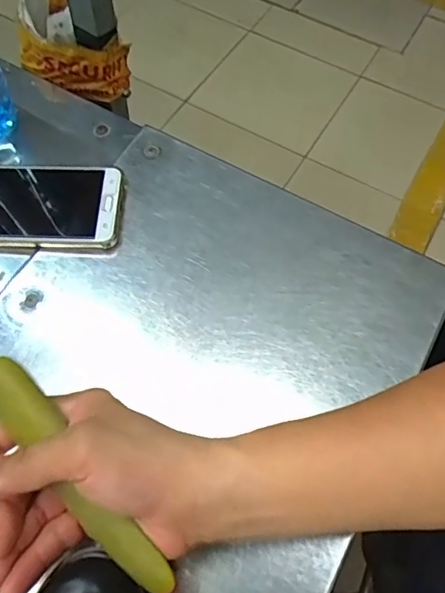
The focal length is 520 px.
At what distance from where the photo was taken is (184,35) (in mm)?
1582

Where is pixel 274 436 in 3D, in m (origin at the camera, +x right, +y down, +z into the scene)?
(0.029, 0.078, 0.294)

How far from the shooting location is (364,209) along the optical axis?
4.686 ft

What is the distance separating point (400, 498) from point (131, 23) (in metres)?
1.566

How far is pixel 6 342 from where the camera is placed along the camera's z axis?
38.0 cm

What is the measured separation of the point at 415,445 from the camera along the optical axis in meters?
0.281

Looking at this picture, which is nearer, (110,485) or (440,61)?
(110,485)

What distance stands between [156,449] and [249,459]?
0.163 ft

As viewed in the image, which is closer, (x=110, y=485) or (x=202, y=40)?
(x=110, y=485)

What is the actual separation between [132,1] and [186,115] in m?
0.398

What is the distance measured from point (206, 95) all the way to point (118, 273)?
4.009 feet

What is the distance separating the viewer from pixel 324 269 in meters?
0.414

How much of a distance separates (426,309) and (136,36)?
1.406 meters

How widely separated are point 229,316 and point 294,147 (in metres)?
1.156

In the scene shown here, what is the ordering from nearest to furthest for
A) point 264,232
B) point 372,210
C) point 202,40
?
point 264,232 < point 372,210 < point 202,40

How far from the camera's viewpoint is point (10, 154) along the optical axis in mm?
461

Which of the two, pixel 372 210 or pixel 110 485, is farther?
pixel 372 210

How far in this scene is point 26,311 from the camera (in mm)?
391

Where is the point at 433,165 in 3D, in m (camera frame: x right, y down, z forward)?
(0.545, -0.337, 1.353)

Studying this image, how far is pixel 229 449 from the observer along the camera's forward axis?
0.283 metres

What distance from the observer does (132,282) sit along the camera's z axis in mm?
408

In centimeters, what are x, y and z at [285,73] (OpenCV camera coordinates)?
(19.6, -69.2, 161.2)

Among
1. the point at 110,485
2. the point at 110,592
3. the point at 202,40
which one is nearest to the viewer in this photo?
the point at 110,485
